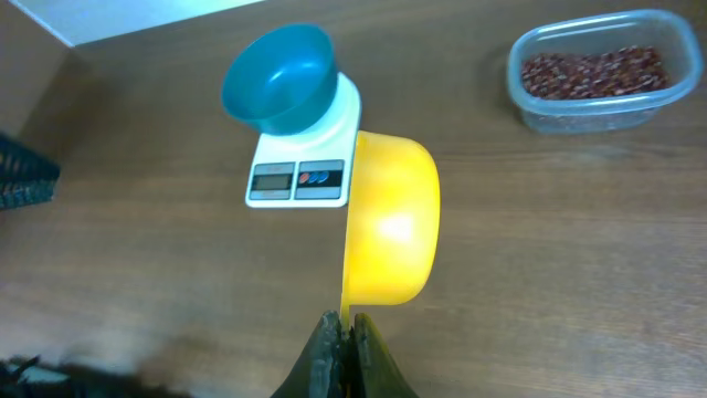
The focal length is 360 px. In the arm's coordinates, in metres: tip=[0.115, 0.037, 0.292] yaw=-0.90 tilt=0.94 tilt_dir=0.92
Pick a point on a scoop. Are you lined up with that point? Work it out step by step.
Scoop: pixel (389, 222)
Where the gripper would land if it went straight down: (451, 366)
Offset right in the image ≈ 0.012 m, after correcting for the viewing angle (in raw pixels, the point is left of the landing spot)
Offset up in the image ≈ 0.028 m
Image right, in the arm's axes = (cos(yaw), sin(yaw)) = (cos(-0.90), sin(-0.90)) = (0.622, -0.783)
Image up, in the arm's axes = (-sin(yaw), cos(yaw)) = (0.783, 0.622)
Move = offset right · image right + offset up · image up = 0.012 · (0.622, -0.783) + 0.028 · (0.783, 0.622) = (0.029, 0.008) m
Goal = tip + move = (0.115, 0.037) + (0.029, 0.008) = (0.144, 0.045) m
Length of the move = √(0.029² + 0.008²) = 0.030 m
Lined up (within 0.02 m)? 0.030 ≥ 0.02, so no
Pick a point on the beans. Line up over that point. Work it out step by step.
Beans: pixel (594, 71)
Where the gripper would land if it went straight down: (451, 366)
Offset right in the image ≈ 0.193 m
Offset up in the image ≈ 0.291 m
Image right, in the arm's axes = (cos(yaw), sin(yaw)) = (cos(-0.90), sin(-0.90)) = (0.622, -0.783)
Image up, in the arm's axes = (-sin(yaw), cos(yaw)) = (0.783, 0.622)
Move = offset right · image right + offset up · image up = 0.193 · (0.622, -0.783) + 0.291 · (0.783, 0.622) = (0.348, 0.030) m
Goal = tip + move = (0.115, 0.037) + (0.348, 0.030) = (0.463, 0.067) m
Length of the move = √(0.348² + 0.030²) = 0.349 m
Already lined up (within 0.02 m)? 0.349 ≥ 0.02, so no
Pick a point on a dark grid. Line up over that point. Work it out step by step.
Dark grid: pixel (19, 177)
Where the gripper would land if it went straight down: (451, 366)
Offset right in the image ≈ -0.291 m
Offset up in the image ≈ 0.127 m
Image right, in the arm's axes = (cos(yaw), sin(yaw)) = (cos(-0.90), sin(-0.90)) = (0.622, -0.783)
Image up, in the arm's axes = (-sin(yaw), cos(yaw)) = (0.783, 0.622)
Move = offset right · image right + offset up · image up = -0.291 · (0.622, -0.783) + 0.127 · (0.783, 0.622) = (-0.082, 0.307) m
Goal = tip + move = (0.115, 0.037) + (-0.082, 0.307) = (0.033, 0.344) m
Length of the move = √((-0.082)² + 0.307²) = 0.318 m
Already lined up (within 0.02 m)? 0.318 ≥ 0.02, so no
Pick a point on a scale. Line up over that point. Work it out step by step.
Scale: pixel (299, 174)
Where the gripper would land if it went straight down: (451, 366)
Offset right in the image ≈ -0.172 m
Offset up in the image ≈ 0.241 m
Image right, in the arm's axes = (cos(yaw), sin(yaw)) = (cos(-0.90), sin(-0.90)) = (0.622, -0.783)
Image up, in the arm's axes = (-sin(yaw), cos(yaw)) = (0.783, 0.622)
Move = offset right · image right + offset up · image up = -0.172 · (0.622, -0.783) + 0.241 · (0.783, 0.622) = (0.082, 0.285) m
Goal = tip + move = (0.115, 0.037) + (0.082, 0.285) = (0.197, 0.322) m
Length of the move = √(0.082² + 0.285²) = 0.297 m
Already lined up (within 0.02 m)? 0.297 ≥ 0.02, so no
